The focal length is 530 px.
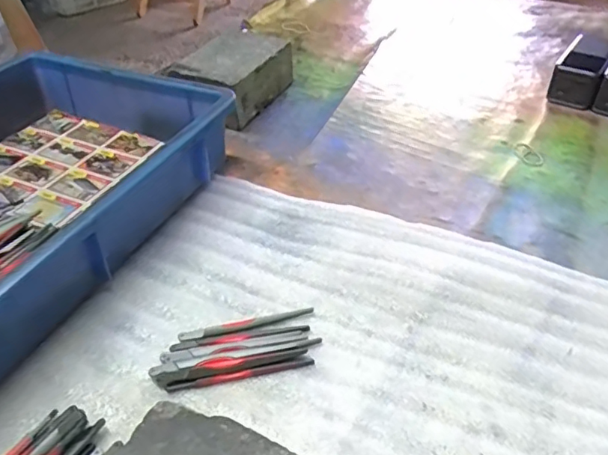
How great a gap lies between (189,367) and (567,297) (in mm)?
298

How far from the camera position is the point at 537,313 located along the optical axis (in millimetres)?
413

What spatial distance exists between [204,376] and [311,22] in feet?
2.396

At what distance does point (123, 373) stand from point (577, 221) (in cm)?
42.8

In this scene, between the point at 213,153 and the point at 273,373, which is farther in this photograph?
the point at 213,153

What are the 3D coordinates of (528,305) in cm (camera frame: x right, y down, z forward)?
(17.7, 6.2, 41.8)

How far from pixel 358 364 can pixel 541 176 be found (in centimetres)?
32.4

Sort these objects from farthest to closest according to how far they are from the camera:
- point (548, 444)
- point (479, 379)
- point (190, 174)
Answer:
point (190, 174), point (479, 379), point (548, 444)

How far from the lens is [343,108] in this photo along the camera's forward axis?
2.252 feet

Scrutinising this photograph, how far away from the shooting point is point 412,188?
545 millimetres

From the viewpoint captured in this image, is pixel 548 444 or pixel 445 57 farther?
pixel 445 57

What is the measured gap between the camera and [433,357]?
38.4 cm

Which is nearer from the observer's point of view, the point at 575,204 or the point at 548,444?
the point at 548,444

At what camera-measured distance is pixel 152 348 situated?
39.2 centimetres

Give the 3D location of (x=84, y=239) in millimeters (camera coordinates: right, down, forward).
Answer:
(-161, 9, 389)

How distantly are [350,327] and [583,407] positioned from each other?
166 millimetres

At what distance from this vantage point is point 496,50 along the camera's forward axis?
3.399ft

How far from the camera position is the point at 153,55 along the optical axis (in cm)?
231.7

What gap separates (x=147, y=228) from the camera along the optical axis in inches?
18.67

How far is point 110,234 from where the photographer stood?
1.371ft

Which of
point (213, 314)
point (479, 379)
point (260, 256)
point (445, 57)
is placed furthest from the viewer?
point (445, 57)

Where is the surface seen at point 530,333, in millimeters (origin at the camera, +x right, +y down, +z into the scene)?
(171, 80, 400)

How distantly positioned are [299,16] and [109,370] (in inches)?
29.95
